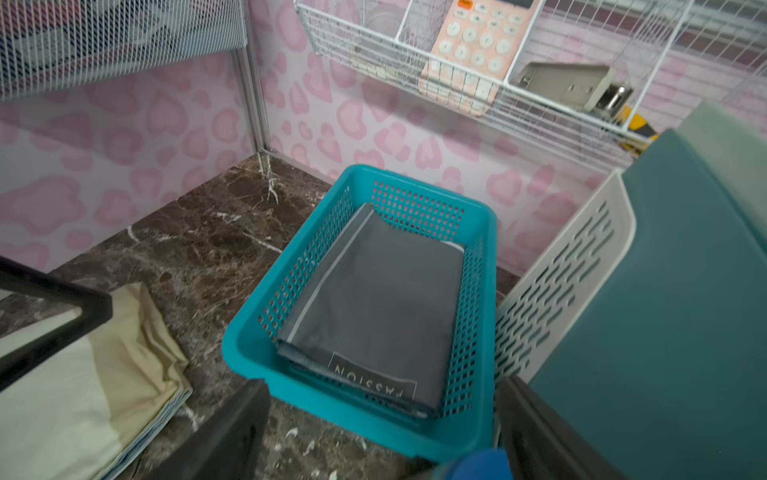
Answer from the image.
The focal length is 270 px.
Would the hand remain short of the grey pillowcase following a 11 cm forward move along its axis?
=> Yes.
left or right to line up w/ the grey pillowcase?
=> left
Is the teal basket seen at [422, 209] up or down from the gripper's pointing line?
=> down
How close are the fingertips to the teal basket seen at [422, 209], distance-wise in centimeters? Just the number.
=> 40.9
